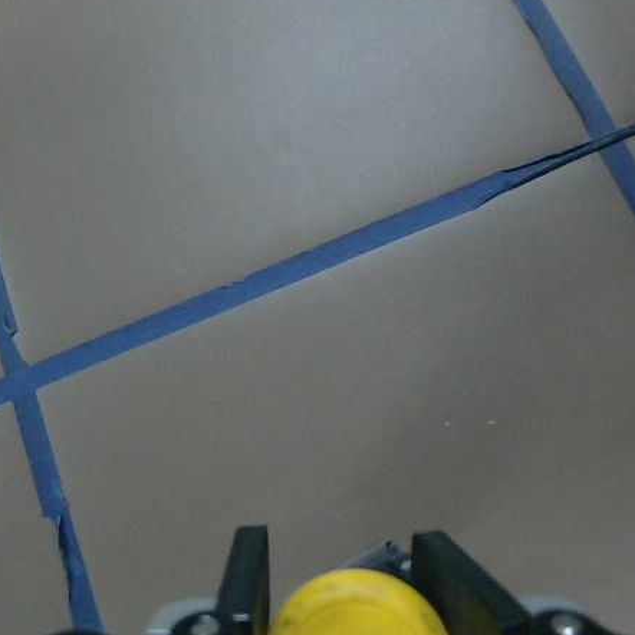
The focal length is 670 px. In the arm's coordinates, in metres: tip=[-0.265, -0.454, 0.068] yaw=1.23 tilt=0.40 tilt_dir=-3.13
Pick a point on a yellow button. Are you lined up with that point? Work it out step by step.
Yellow button: pixel (355, 619)
Going straight down, the gripper lands at: (342, 566)
Offset right in the picture ≈ 0.005 m
Offset up in the picture ≈ -0.007 m
Picture right, in the arm's axes = (cos(yaw), sin(yaw)) = (cos(1.23), sin(1.23)) = (0.334, 0.942)
Picture up, in the arm's axes = (-sin(yaw), cos(yaw)) = (-0.942, 0.334)
Move = offset right × picture right + offset up × picture up = 0.005 × (0.334, 0.942) + (-0.007) × (-0.942, 0.334) = (0.008, 0.002) m
New position = tip + move = (-0.265, -0.454) + (0.008, 0.002) = (-0.257, -0.452) m
Length of the move = √(0.008² + 0.002²) = 0.008 m
Lined up (within 0.02 m)? 0.008 < 0.02, so yes
